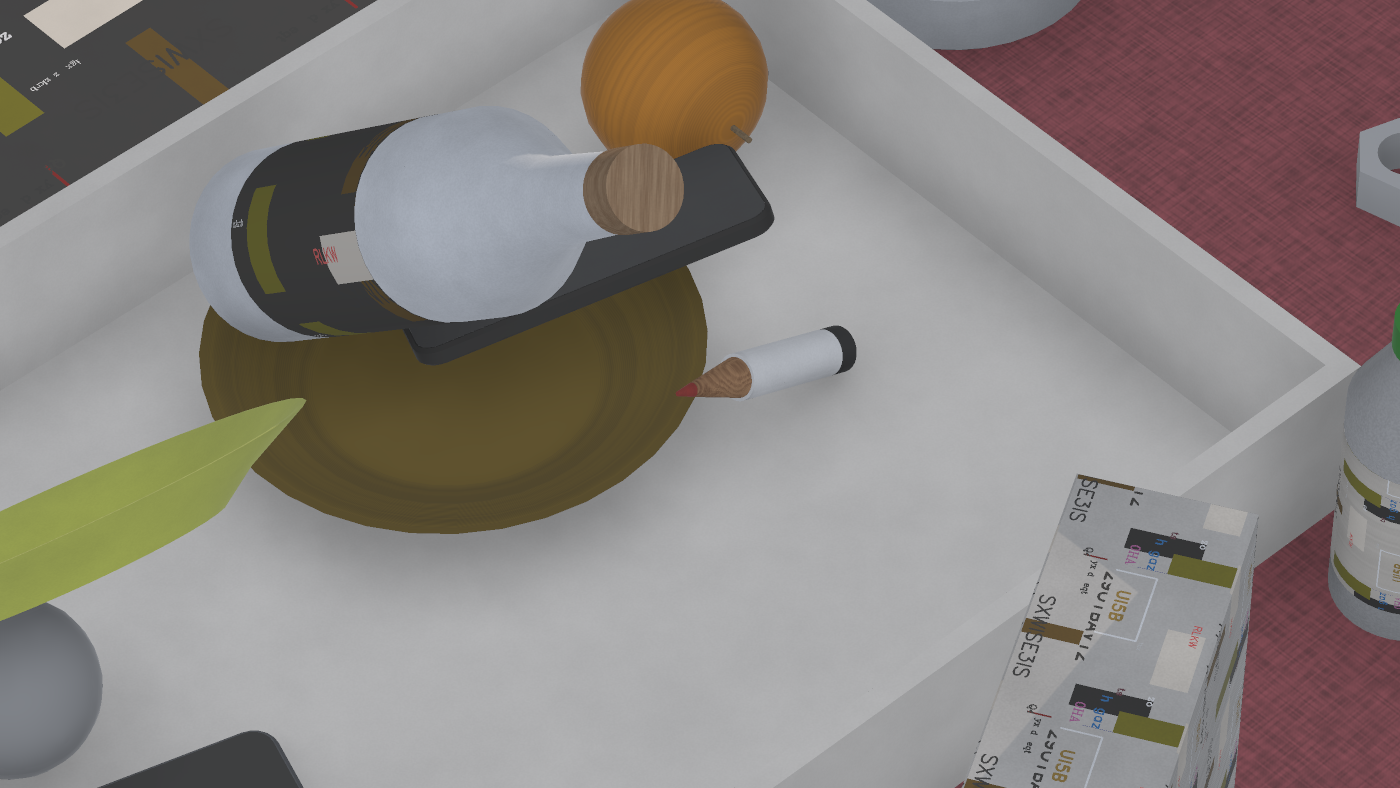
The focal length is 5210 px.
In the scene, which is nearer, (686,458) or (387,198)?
(387,198)

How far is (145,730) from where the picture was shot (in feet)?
6.26

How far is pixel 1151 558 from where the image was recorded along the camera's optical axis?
1687mm

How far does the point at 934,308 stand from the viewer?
2.04 metres

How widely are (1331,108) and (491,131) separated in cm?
43.3

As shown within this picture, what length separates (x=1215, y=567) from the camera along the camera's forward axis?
1.68 metres

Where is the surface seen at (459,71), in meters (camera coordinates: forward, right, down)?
(2.113, -0.098, -0.131)

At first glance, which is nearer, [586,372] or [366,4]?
[586,372]

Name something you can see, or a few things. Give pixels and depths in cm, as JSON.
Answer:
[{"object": "bottle", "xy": [414, 223], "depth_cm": 184.1}]

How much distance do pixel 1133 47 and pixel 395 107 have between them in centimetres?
30.6

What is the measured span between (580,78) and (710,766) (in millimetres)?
364

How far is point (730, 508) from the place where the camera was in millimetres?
1976

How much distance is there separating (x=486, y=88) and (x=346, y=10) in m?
0.95

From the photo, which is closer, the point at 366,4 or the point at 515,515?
the point at 515,515

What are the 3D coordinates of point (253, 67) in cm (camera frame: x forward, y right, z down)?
(303.6, -26.0, -19.0)

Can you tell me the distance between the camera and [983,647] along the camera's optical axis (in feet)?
6.04

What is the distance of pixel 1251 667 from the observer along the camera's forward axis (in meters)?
1.92

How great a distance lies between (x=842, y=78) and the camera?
2087 millimetres
